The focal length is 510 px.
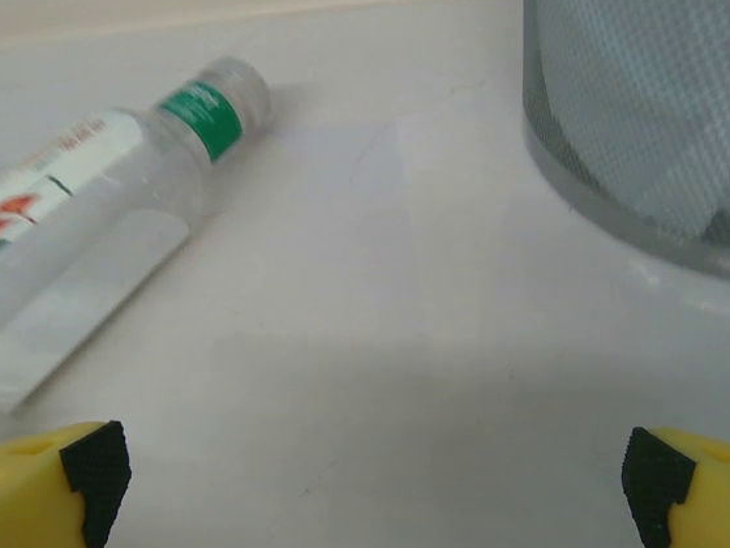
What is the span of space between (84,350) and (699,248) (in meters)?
0.252

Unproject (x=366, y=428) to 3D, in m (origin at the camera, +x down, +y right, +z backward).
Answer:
(0.054, 0.001, -0.180)

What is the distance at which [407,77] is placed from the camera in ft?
1.033

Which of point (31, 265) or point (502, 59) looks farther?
point (502, 59)

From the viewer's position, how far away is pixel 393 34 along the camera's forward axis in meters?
0.352

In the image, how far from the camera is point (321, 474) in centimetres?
17.3

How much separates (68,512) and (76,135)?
18.4 centimetres

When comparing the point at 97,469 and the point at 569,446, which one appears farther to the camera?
the point at 569,446

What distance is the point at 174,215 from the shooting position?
0.797 feet

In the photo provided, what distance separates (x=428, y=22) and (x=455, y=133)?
0.128 metres

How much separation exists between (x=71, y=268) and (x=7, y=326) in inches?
1.21

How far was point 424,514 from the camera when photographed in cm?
16.0

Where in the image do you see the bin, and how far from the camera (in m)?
(664, 111), 0.159 m

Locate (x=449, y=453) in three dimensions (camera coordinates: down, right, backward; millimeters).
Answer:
(59, 28, -170)

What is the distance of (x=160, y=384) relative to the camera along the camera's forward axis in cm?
20.7

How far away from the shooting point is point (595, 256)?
0.685 ft

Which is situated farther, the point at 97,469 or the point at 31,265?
the point at 31,265

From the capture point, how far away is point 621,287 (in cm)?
19.7
